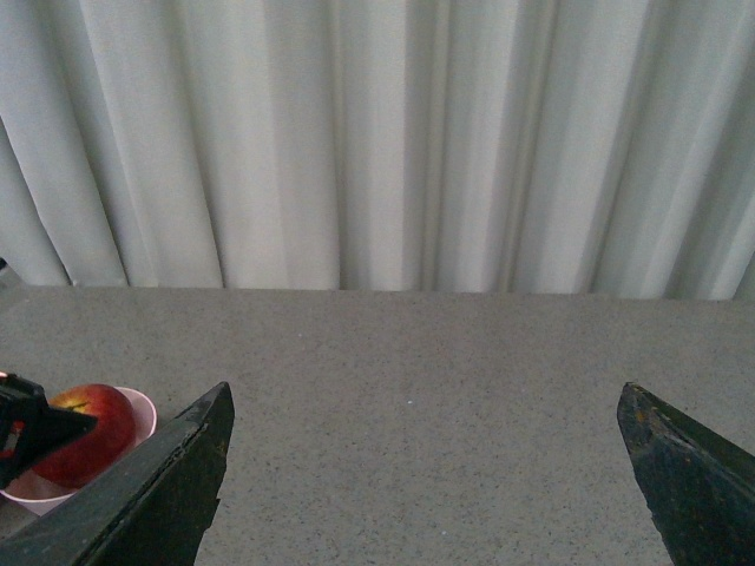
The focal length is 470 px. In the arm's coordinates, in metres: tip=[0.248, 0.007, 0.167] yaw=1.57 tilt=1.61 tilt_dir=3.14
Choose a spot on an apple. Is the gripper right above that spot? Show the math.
Apple: at (89, 432)
Spot straight below the gripper: below the picture
Gap right in the picture ≈ -0.236 m
Gap up in the picture ≈ 0.188 m
Picture right, in the arm's axes = (cos(yaw), sin(yaw)) = (cos(1.57), sin(1.57)) = (0.001, 1.000)
Picture up, in the arm's axes = (-sin(yaw), cos(yaw)) = (-1.000, 0.001)
Move = gap right · picture right + gap up · picture up = -0.236 · (0.001, 1.000) + 0.188 · (-1.000, 0.001) = (-0.188, -0.236) m
Target = tip + move = (0.248, 0.007) + (-0.188, -0.236) = (0.060, -0.229) m
Length of the move = √((-0.188)² + (-0.236)²) = 0.302 m
Lined up (within 0.02 m)? 0.302 ≥ 0.02, so no
